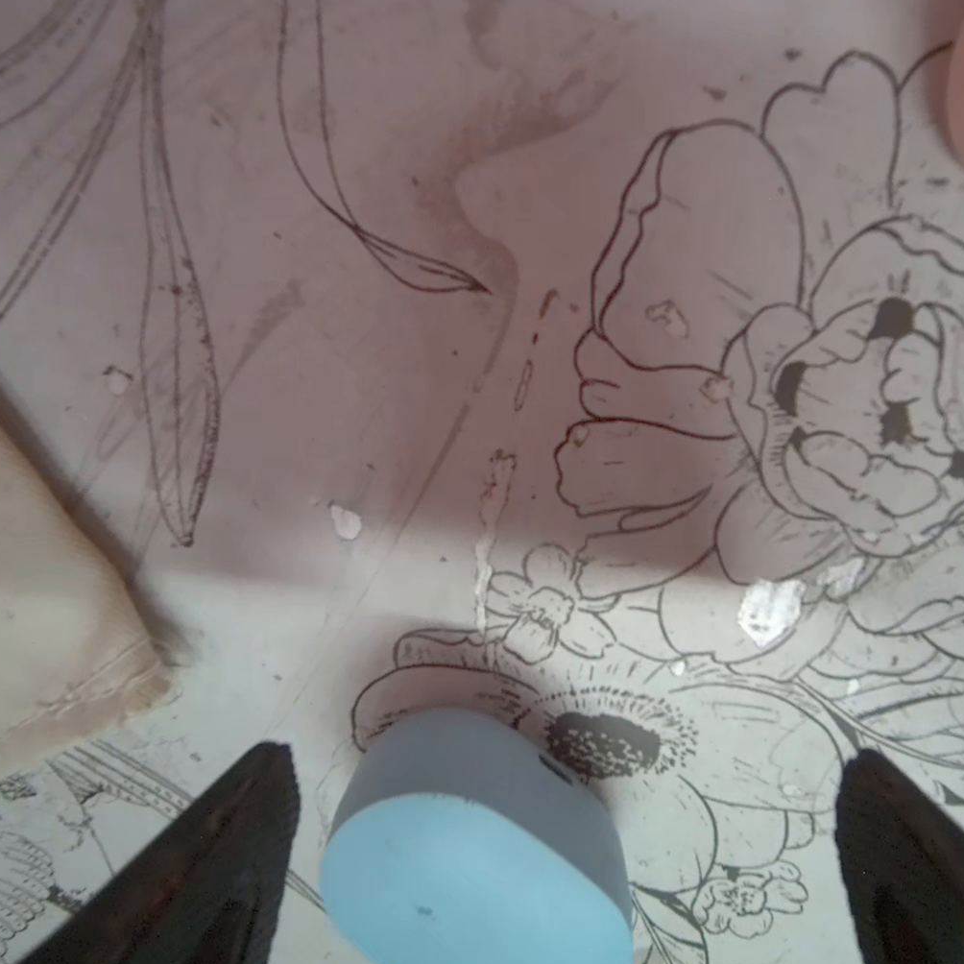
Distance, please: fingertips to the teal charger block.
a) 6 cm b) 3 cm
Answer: b
